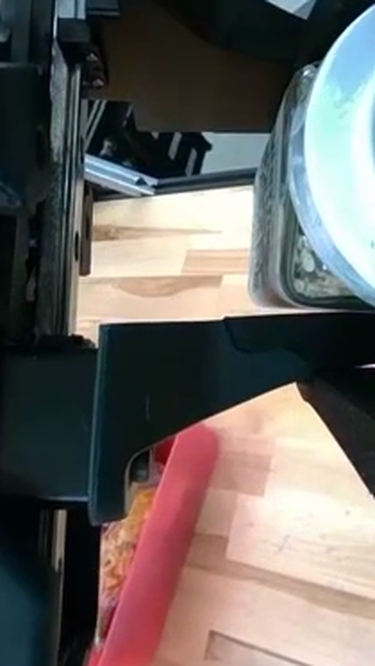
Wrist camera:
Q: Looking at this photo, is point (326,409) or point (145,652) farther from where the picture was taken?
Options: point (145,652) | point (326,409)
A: point (145,652)
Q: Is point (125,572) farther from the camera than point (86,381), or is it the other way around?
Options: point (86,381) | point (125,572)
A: point (125,572)
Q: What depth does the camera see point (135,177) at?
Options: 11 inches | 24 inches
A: 24 inches
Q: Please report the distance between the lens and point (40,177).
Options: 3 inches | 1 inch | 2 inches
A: 3 inches
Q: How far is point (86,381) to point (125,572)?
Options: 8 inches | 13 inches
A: 13 inches
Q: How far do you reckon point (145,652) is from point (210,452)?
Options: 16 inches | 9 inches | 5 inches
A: 5 inches
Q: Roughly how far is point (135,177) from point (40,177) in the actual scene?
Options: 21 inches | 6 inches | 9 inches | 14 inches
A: 21 inches
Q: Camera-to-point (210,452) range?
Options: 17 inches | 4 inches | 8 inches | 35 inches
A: 17 inches
